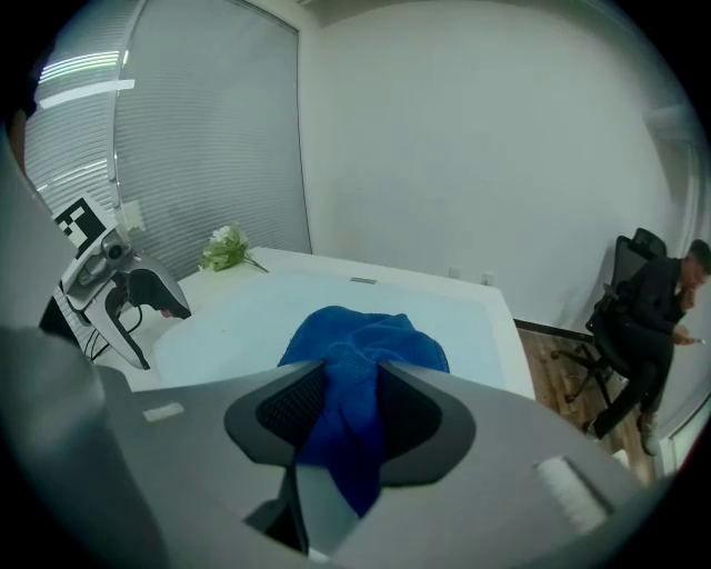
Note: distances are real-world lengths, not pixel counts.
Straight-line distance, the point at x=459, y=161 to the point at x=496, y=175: 0.249 meters.
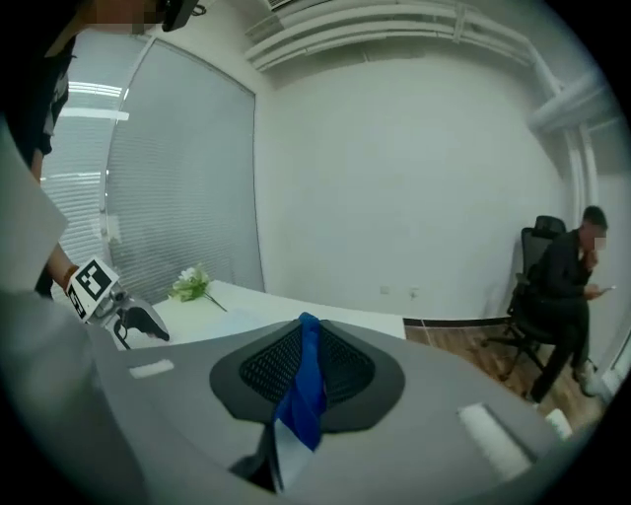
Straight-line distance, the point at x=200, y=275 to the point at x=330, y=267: 0.997 meters.
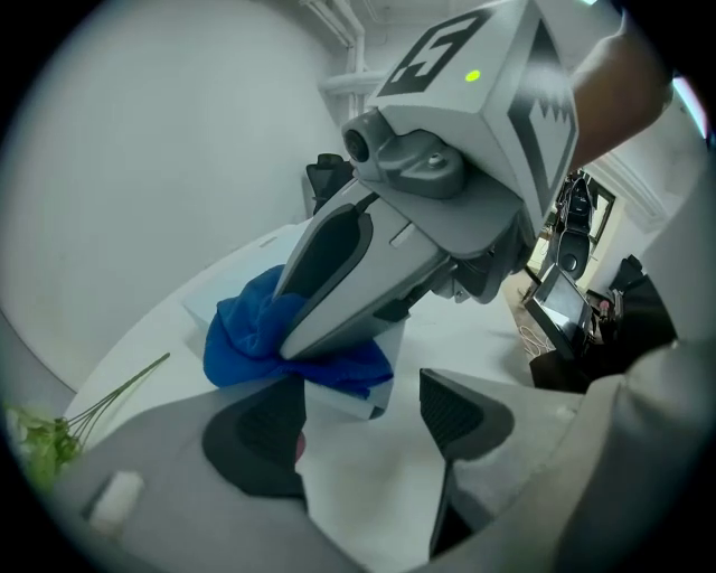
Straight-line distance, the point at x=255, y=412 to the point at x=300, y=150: 2.122 meters.
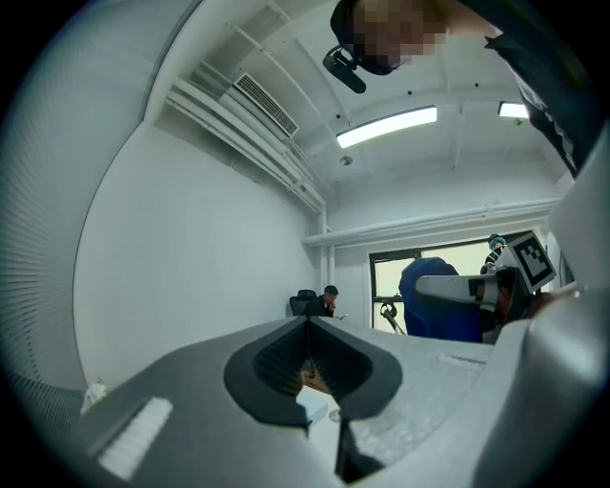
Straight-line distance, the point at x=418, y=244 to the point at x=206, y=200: 3.186 meters.
